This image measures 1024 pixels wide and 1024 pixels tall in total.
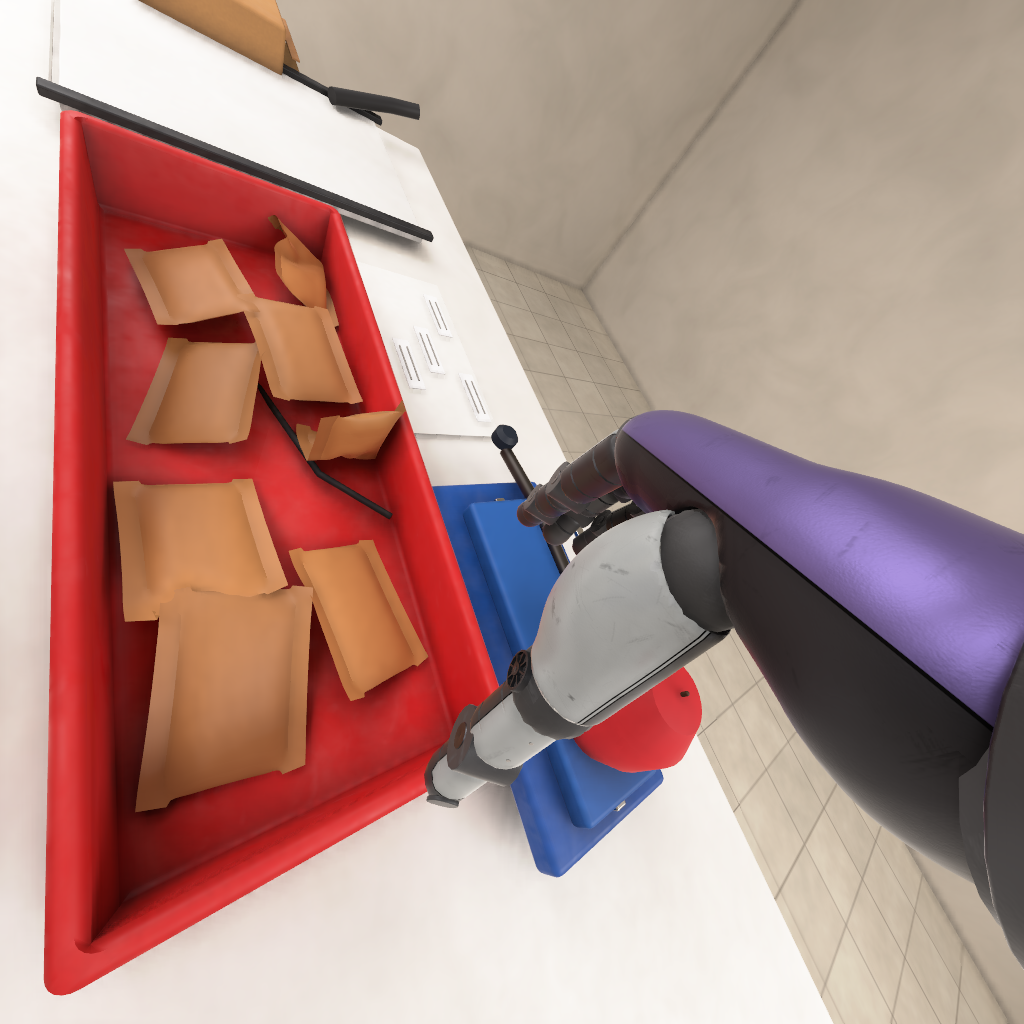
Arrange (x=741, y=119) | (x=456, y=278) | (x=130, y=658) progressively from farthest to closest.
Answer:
(x=741, y=119), (x=456, y=278), (x=130, y=658)

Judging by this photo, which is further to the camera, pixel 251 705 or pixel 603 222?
pixel 603 222

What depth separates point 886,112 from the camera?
6.594ft

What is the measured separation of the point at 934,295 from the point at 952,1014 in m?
3.263

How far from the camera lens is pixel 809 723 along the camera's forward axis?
0.084 metres

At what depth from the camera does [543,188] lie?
265.4cm

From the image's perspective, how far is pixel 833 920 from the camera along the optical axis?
166.7 centimetres

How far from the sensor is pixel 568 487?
0.868 ft

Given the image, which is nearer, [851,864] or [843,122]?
[851,864]

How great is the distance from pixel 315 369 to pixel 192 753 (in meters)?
0.489

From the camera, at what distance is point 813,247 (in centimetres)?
227.8

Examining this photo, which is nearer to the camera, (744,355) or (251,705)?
(251,705)

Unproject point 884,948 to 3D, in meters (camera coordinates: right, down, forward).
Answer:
(1.617, 1.895, 1.742)

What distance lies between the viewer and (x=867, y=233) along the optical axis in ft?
6.890

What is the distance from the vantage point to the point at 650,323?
3.087 meters

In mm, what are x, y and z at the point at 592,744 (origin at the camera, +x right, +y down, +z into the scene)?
(90, 260, 449)

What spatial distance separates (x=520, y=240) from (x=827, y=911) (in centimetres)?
405.2

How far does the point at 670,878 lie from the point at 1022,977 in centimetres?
303.9

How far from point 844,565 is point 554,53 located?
121.82 inches

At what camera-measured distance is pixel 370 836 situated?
42.8 centimetres

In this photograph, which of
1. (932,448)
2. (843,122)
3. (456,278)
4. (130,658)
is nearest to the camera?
(130,658)

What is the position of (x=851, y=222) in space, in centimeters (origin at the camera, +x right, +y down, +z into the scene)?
(181.4, -154.7, 214.5)

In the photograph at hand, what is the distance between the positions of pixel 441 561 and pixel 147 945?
351 millimetres
